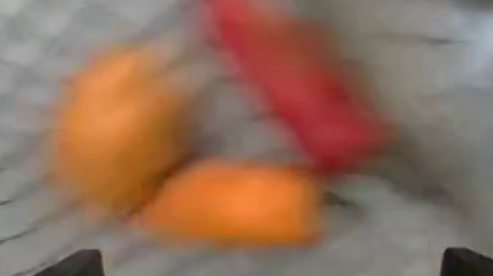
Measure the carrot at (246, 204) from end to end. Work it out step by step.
Real span: about 8.4 cm
Edge pixels: (157, 196), (322, 211)
Apparent span = sqrt((322 - 157)^2 + (211 - 196)^2) = 166 px
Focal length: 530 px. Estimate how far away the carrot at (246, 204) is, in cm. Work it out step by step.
Distance from the camera = focal length * real span / apparent span = 530 * 8.4 / 166 = 26.8 cm
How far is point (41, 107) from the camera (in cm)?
37.0
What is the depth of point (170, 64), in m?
0.32
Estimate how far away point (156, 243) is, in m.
0.34
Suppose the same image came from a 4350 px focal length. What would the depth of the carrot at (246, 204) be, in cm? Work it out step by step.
Distance from the camera = focal length * real span / apparent span = 4350 * 8.4 / 166 = 220.1 cm
